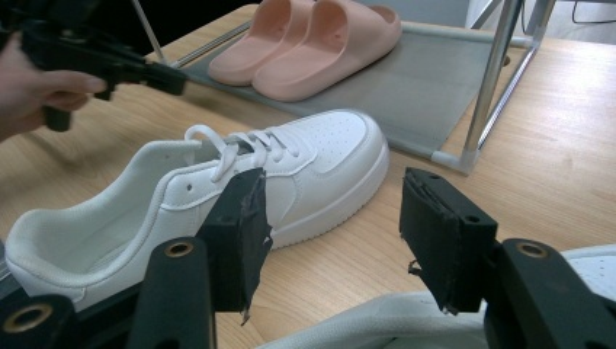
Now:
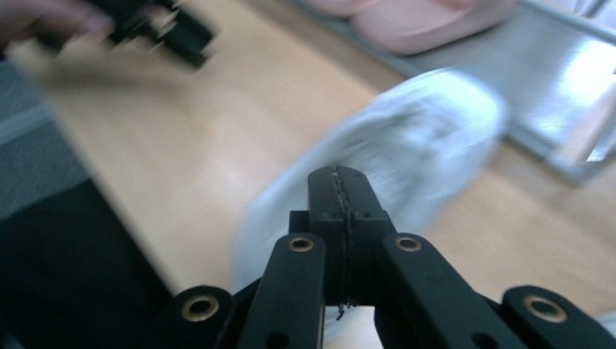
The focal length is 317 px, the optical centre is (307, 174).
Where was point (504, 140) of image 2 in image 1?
[391, 147]
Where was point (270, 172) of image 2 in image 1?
hidden
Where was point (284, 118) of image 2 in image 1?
hidden
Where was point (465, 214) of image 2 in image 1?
[354, 225]
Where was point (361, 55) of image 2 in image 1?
[264, 109]
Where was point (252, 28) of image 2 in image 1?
[173, 110]
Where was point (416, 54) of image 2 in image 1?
[313, 95]
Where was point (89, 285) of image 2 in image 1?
out of view
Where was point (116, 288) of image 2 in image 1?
out of view
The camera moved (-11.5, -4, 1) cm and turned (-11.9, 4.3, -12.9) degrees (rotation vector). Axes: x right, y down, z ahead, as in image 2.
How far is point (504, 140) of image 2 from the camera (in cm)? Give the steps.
In image 1: (391, 147)
Lens distortion: small
With the camera's turn undone = (391, 147) rotated by (11.9, -4.3, 12.9) degrees = (380, 98)
Parallax in x = 380 - 504 = -124 px
Pixels from centre = 380 - 307 = 73 px
Depth = (focal length * move right - pixels from centre * move ahead) / parallax = (317 * (-11.5) - 73 * 1) / (-124) = (-3645.5 - 73) / (-124) = -3718.5 / (-124) = 30.0 cm
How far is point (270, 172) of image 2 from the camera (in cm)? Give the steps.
In image 1: hidden, so can't triangulate
Estimated depth: about 27.1 cm
